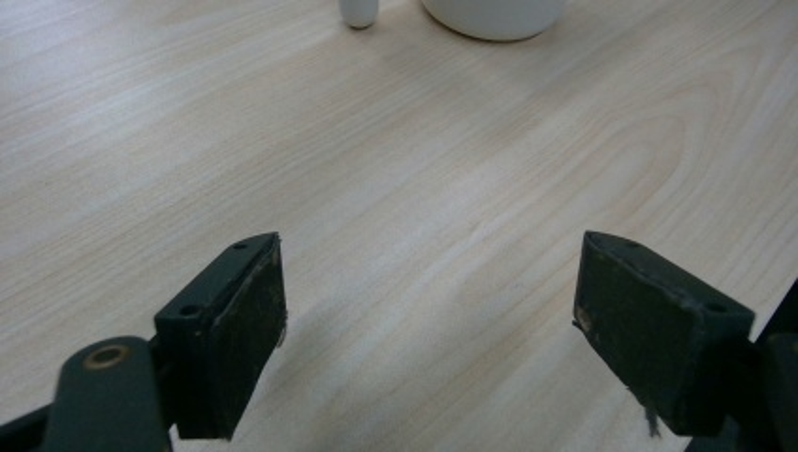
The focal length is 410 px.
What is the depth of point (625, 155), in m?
0.157
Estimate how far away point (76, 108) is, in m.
0.152
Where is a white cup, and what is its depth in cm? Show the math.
Location: (488, 19)
Opposite edges: (437, 20), (556, 20)
Span in the image = 556 - 437 = 119 px
Physical span ~ 5.4 cm
Distance from the camera = focal length * physical span / span in the image = 410 * 5.4 / 119 = 18.6 cm
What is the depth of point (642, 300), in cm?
7.3
